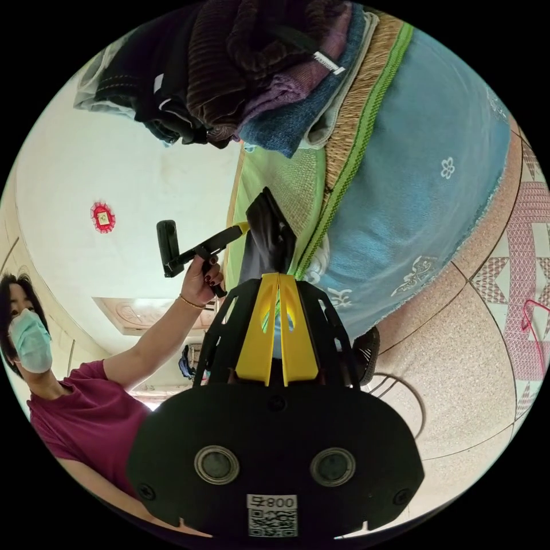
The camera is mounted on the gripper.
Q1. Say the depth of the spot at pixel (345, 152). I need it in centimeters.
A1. 11.9 centimeters.

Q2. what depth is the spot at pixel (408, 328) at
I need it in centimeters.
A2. 53.9 centimeters.

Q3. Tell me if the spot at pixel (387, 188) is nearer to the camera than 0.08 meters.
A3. No.

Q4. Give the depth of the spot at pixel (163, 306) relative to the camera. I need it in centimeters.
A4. 194.2 centimeters.

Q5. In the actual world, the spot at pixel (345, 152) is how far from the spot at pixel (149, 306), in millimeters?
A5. 2660 millimeters.

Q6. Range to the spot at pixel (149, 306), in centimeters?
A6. 187.9 centimeters.

